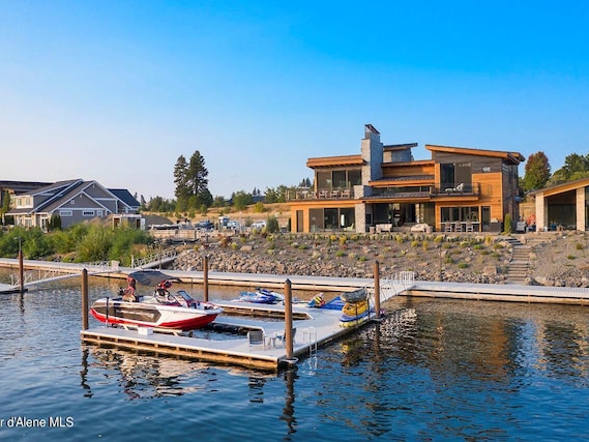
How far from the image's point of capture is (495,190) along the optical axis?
39.4 m

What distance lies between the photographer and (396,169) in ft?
150

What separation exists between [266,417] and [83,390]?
563cm

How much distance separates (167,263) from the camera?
40616 millimetres

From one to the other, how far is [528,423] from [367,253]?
930 inches

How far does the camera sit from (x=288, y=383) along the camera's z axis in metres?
15.4

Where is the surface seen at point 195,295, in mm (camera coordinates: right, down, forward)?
(-5572, 4182, 30300)

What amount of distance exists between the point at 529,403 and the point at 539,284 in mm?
16221

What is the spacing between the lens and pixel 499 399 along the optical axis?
44.8ft

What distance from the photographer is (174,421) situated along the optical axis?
42.3 feet

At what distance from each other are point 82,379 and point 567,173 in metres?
70.1

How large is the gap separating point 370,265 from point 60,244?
3140 cm

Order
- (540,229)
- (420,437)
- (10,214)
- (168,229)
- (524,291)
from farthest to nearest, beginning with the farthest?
1. (10,214)
2. (168,229)
3. (540,229)
4. (524,291)
5. (420,437)

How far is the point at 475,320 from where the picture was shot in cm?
2209

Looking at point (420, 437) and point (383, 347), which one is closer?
point (420, 437)

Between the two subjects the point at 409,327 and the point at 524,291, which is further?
the point at 524,291

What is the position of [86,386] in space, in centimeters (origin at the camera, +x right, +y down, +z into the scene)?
(-595, 474, 1547)

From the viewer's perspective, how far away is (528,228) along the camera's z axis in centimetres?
4159

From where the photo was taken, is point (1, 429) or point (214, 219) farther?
point (214, 219)

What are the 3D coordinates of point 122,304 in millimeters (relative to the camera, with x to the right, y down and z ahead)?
(-6964, 3400, 21921)

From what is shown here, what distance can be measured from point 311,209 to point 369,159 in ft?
20.9

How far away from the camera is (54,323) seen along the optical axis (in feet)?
76.8

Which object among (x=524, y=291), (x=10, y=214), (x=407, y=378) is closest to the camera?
(x=407, y=378)
